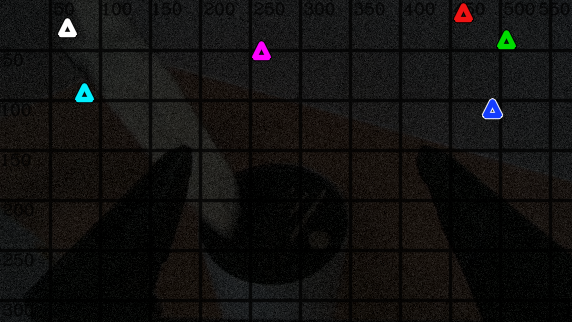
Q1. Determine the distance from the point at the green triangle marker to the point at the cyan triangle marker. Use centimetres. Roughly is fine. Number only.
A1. 104

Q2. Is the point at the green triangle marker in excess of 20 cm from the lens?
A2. Yes

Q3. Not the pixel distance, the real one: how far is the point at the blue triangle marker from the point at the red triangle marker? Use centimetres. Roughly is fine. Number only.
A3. 17

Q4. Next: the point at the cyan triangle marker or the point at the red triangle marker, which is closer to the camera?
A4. point at the red triangle marker

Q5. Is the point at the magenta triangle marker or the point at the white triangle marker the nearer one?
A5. point at the magenta triangle marker

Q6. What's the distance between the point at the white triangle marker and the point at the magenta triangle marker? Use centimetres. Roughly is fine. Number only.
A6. 58

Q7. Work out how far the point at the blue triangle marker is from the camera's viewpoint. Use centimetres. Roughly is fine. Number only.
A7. 53

